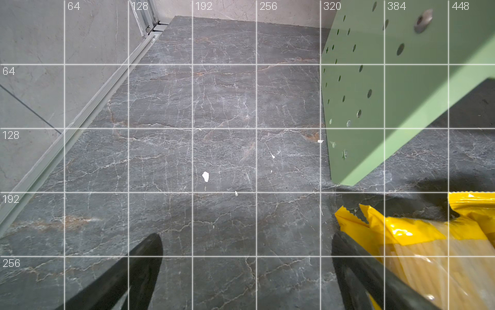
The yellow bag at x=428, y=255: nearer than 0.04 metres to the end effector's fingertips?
No.
